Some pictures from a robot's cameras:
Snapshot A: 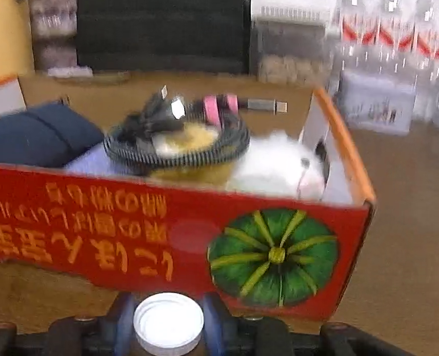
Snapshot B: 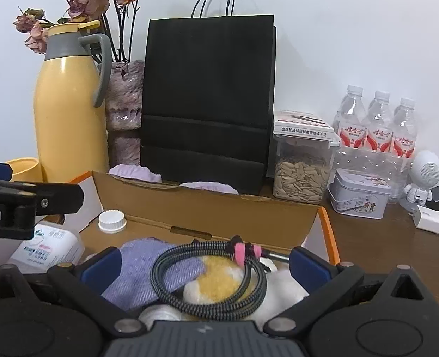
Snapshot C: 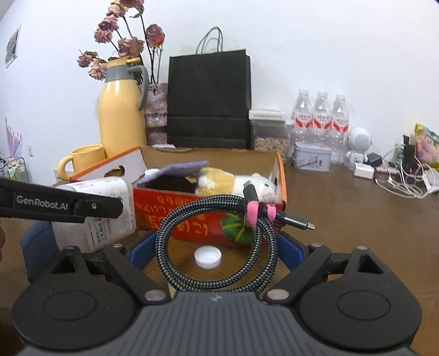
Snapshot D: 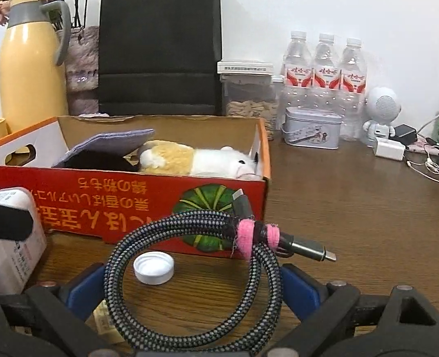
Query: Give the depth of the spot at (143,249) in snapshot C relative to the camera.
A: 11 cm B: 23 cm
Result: A
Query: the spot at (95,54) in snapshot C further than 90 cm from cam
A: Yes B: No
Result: B
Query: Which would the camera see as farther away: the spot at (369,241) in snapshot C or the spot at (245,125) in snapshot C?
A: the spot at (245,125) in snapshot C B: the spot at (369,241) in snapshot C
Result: A
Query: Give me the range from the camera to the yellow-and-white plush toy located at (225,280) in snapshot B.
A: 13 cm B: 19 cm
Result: B
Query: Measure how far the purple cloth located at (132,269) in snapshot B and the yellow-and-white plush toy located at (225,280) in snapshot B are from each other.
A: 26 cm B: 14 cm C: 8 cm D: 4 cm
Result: C
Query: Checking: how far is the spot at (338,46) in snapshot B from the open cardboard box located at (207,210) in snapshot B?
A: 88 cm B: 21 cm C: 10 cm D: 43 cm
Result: D
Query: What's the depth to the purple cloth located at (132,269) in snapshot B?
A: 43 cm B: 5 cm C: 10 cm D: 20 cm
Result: D
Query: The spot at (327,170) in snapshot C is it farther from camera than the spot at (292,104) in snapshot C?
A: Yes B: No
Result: B
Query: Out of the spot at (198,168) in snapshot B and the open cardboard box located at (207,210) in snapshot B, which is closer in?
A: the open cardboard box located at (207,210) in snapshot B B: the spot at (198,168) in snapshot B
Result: A
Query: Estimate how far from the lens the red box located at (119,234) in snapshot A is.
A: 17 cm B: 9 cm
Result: A
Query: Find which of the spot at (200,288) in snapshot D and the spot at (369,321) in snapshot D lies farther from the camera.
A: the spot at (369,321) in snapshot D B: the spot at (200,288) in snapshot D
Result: B
